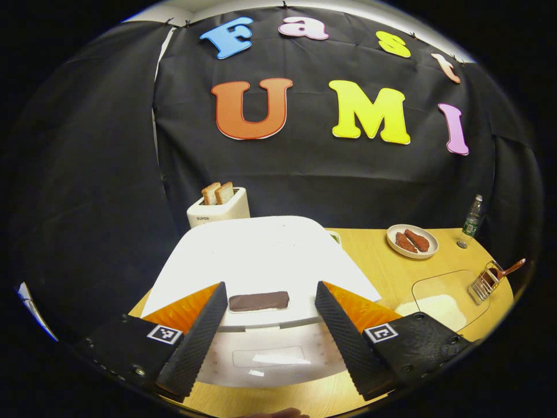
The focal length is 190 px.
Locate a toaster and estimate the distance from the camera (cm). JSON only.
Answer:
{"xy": [216, 209], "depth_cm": 42.1}

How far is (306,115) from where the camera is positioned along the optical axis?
21.39 inches

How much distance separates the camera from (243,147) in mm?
603

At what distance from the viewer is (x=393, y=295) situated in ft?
1.035

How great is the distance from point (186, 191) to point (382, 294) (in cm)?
76.1

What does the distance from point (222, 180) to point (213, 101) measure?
0.344 metres

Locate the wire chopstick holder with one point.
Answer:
[483, 284]

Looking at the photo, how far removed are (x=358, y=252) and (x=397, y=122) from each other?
0.546m

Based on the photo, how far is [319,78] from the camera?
48.4 centimetres

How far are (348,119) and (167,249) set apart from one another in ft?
3.087

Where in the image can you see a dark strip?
(259, 301)

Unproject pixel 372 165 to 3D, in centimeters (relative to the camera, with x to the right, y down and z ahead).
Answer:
(33.1, -17.7, 58.1)

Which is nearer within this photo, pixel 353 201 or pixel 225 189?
pixel 225 189

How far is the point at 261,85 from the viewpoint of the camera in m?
0.509

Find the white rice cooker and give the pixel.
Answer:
(260, 261)

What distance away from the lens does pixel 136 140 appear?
49.6 centimetres

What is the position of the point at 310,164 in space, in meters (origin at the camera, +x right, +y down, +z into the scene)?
(0.107, -0.170, 0.604)

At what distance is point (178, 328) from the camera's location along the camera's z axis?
0.243ft

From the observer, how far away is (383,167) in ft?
1.897

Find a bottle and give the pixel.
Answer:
(471, 220)

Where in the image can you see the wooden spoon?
[512, 268]

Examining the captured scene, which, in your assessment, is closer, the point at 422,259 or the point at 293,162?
the point at 422,259
